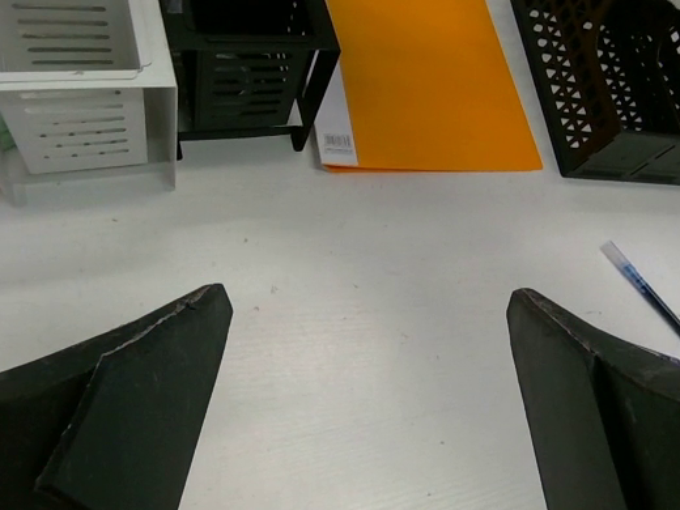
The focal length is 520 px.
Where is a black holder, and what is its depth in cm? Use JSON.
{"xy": [254, 45], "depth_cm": 31.9}
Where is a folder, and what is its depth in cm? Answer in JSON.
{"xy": [423, 79], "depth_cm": 53.0}
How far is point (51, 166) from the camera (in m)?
0.34
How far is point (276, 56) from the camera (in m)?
0.34
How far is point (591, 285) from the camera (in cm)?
51.0
